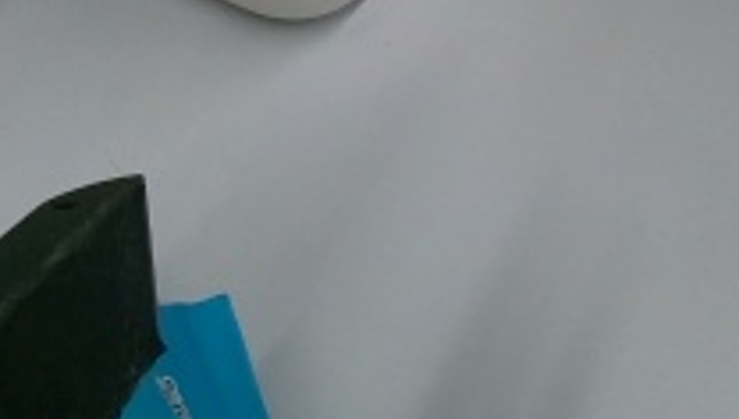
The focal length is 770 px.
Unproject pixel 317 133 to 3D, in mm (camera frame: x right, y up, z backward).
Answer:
(-16, 25, -251)

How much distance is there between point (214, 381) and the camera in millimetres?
181

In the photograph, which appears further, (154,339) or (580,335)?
(580,335)

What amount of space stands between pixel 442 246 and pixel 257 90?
81mm

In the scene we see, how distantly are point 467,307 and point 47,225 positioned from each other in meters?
0.15

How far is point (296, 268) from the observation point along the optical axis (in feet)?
0.75

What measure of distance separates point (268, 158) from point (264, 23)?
5.6 centimetres

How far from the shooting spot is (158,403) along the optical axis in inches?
6.32

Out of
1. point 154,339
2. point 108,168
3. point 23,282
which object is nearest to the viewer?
point 23,282

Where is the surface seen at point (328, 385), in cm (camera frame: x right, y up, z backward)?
(-1.1, -4.7, -21.3)

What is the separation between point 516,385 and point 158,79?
0.15 m

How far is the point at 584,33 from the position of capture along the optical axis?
27.5cm

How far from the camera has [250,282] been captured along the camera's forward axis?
0.23 m

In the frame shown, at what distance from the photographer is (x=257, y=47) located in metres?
0.27

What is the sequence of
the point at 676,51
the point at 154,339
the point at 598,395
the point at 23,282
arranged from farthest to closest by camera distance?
the point at 676,51, the point at 598,395, the point at 154,339, the point at 23,282

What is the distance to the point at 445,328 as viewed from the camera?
222 mm

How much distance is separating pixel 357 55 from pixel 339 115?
0.03m

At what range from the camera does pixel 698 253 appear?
0.23 meters

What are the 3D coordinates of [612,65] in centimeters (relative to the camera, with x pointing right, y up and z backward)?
(8.7, 5.1, -26.9)

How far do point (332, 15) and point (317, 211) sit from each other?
7.9 centimetres

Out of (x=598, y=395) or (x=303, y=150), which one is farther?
(x=303, y=150)

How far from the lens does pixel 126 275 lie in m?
0.09

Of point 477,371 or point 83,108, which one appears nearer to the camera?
point 477,371
